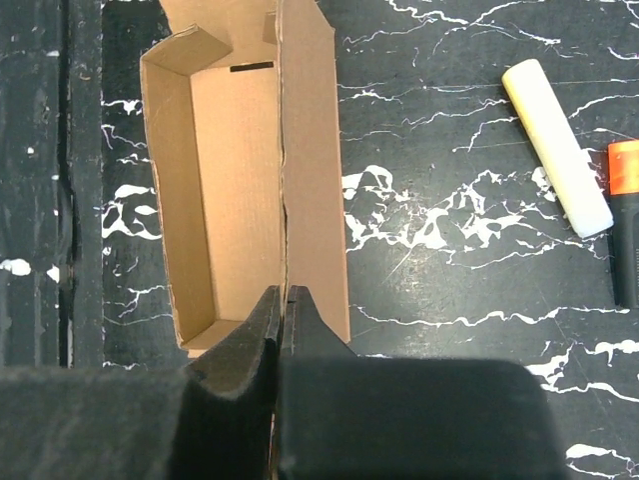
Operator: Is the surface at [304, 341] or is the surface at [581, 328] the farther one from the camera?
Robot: the surface at [581, 328]
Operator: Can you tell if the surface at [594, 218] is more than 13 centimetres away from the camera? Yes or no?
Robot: yes
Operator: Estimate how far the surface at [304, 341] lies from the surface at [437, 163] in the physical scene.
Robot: 23.4 centimetres
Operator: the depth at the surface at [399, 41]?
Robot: 30.1 centimetres
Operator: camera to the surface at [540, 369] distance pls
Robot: 28.9 centimetres
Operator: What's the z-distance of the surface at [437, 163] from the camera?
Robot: 29.8 centimetres
